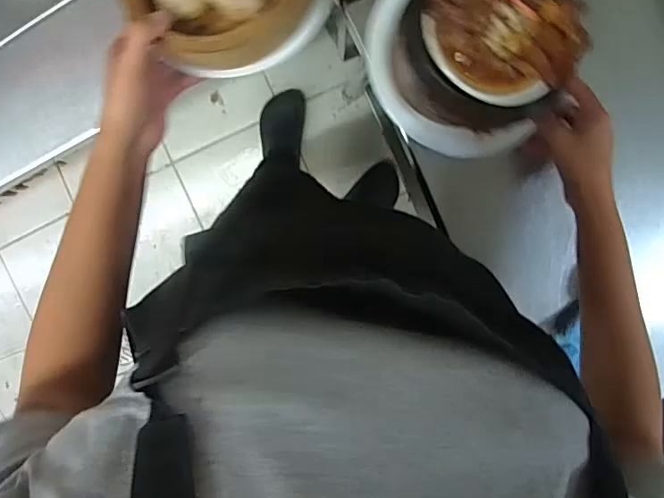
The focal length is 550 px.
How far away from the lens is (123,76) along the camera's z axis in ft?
1.312

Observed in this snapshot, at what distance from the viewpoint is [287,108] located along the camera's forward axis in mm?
1242

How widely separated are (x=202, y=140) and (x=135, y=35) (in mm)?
929

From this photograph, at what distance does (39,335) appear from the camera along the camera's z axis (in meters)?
0.384

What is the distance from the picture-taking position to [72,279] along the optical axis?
1.280 feet

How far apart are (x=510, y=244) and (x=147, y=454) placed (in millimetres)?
429

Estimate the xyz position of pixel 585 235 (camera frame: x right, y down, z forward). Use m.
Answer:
(0.221, -0.006, 0.443)

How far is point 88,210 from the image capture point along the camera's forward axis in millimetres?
399

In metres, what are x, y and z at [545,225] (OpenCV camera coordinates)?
(0.220, -0.019, 0.538)

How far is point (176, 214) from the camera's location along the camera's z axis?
1.357m

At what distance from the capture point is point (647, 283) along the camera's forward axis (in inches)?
21.85

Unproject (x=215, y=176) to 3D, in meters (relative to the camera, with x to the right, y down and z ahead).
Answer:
(-0.287, -0.178, 1.333)

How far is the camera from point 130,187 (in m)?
0.417

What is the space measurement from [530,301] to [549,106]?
199 millimetres

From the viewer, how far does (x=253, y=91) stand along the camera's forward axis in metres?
1.272

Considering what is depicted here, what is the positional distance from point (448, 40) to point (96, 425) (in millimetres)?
341
